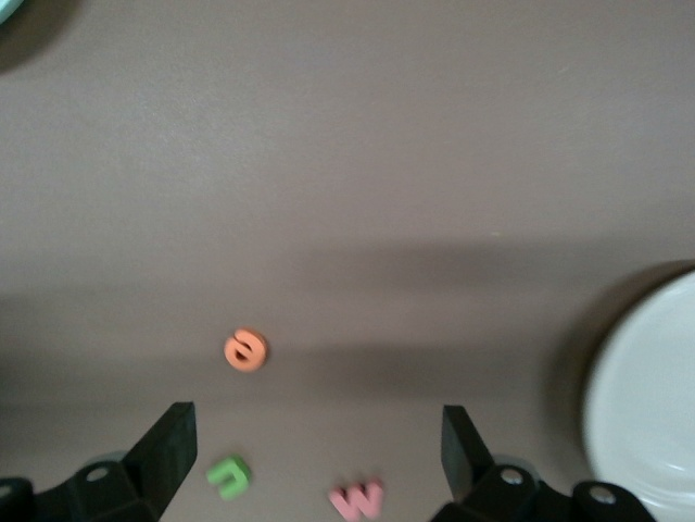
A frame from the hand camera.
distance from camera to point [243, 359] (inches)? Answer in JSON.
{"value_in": 11}
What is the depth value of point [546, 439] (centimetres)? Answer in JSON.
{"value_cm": 29}
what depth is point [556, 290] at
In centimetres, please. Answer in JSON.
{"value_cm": 28}
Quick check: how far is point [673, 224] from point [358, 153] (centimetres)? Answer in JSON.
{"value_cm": 21}
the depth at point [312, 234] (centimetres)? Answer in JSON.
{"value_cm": 27}
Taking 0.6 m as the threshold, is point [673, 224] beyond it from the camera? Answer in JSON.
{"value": false}
